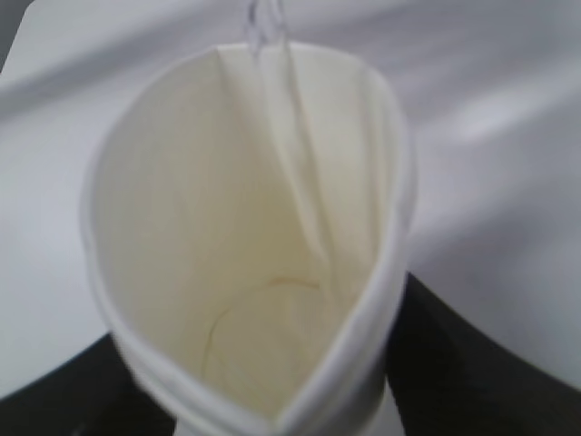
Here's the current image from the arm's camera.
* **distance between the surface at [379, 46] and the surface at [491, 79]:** 8.0 centimeters
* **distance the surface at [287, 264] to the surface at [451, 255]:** 6.7 centimeters
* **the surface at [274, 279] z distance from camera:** 18.4 centimeters
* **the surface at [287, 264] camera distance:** 18.4 centimeters
